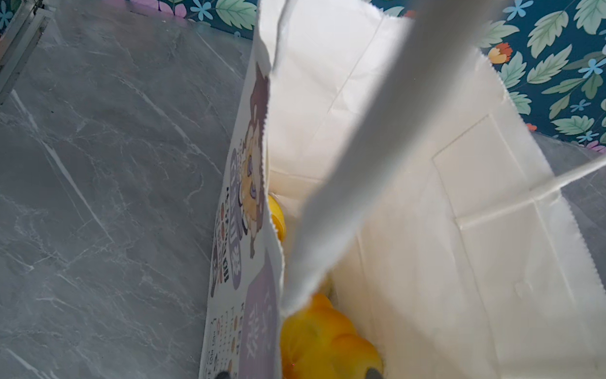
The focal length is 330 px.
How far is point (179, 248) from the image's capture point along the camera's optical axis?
0.35 m

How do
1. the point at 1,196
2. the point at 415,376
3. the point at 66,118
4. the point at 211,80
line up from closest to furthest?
1. the point at 415,376
2. the point at 1,196
3. the point at 66,118
4. the point at 211,80

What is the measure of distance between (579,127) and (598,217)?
6.71 inches

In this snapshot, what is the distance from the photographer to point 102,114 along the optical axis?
0.39m

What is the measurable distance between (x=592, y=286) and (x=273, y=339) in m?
0.14

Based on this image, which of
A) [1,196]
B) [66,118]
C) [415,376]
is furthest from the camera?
[66,118]

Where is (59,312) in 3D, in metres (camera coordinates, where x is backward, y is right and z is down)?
(-0.292, -0.224, 0.106)

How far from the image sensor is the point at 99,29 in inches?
17.06

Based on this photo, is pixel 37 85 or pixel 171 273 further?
pixel 37 85

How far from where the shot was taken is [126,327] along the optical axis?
11.91 inches

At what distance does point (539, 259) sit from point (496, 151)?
2.06 inches

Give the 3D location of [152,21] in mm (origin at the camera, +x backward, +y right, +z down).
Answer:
(-467, -213, -221)

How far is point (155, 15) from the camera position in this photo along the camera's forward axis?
0.48m

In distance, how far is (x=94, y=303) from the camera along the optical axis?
30.3 cm

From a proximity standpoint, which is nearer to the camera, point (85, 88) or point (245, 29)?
point (85, 88)

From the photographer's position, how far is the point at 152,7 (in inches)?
19.33

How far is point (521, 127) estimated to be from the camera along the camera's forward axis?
0.16 meters

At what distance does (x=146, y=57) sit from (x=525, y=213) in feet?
1.50

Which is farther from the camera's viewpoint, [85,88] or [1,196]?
[85,88]

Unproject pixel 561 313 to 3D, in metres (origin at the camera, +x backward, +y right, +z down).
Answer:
(-0.141, 0.113, 0.051)

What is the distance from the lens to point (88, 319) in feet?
0.97

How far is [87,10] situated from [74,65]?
0.09m

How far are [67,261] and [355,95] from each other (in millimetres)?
307
